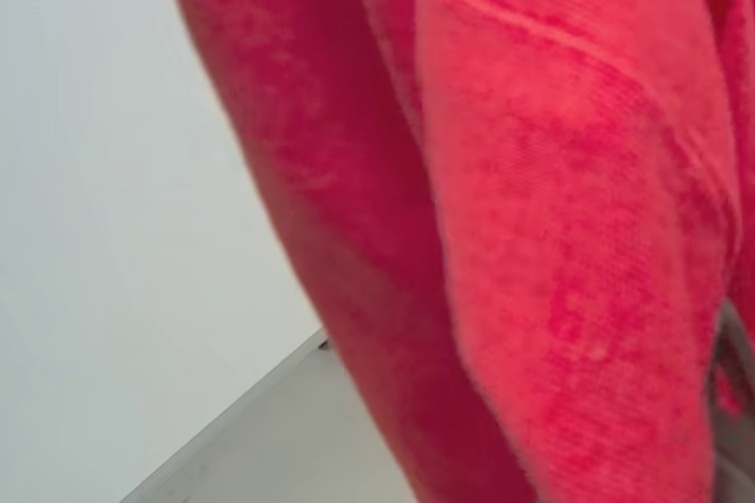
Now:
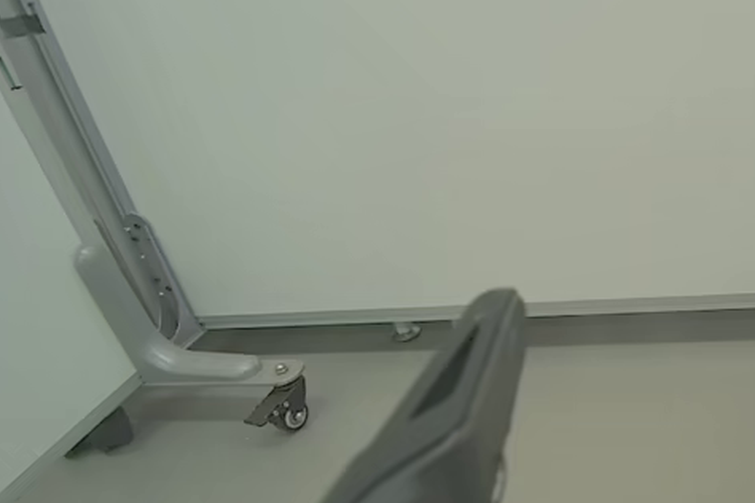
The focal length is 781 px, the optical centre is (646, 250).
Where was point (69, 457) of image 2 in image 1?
[321, 350]
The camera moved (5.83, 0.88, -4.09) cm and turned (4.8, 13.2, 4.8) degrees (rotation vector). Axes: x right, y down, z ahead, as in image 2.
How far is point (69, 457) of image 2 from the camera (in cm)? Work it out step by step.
Match in image 1: (321, 350)
Lens distortion: too large to triangulate
Depth by eye ≈ 96.5 cm
